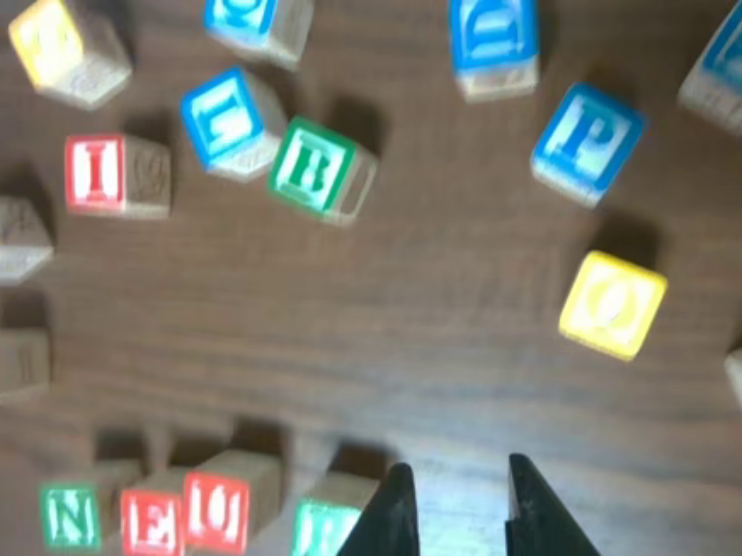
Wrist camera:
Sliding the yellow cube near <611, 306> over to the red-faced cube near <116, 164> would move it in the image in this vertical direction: up.
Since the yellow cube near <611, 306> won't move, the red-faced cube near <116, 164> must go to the right in the image to meet it.
